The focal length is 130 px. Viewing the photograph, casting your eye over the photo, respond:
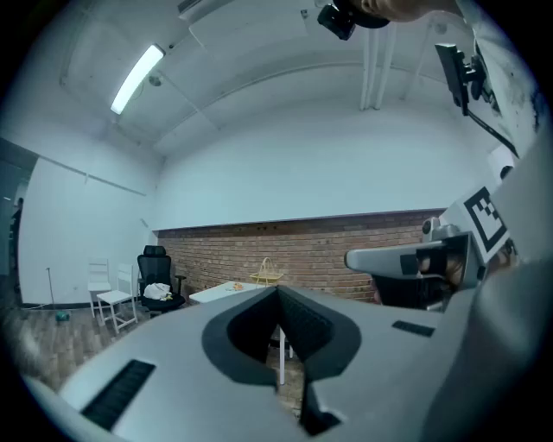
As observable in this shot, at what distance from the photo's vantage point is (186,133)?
5.934ft

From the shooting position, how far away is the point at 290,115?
145.4 cm

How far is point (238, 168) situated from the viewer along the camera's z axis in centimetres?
152.8

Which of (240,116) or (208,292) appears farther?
(240,116)

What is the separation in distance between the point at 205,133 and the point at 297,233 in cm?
233.2

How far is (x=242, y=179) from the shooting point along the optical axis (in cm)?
148.0

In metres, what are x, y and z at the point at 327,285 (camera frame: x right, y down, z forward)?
(0.505, 0.612, 1.153)

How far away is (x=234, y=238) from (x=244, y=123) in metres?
1.726

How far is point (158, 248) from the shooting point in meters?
1.609

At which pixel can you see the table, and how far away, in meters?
(220, 291), 1.088 meters

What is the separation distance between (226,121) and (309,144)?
147.0 cm

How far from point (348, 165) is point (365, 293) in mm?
1270

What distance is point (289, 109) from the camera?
148.3 centimetres

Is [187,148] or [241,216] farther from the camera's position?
[187,148]

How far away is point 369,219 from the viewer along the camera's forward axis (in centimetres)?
113.5

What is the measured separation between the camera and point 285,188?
130.0cm

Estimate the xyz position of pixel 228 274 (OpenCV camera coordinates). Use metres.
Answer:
(-0.569, 0.630, 1.487)

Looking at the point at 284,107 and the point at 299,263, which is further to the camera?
the point at 284,107
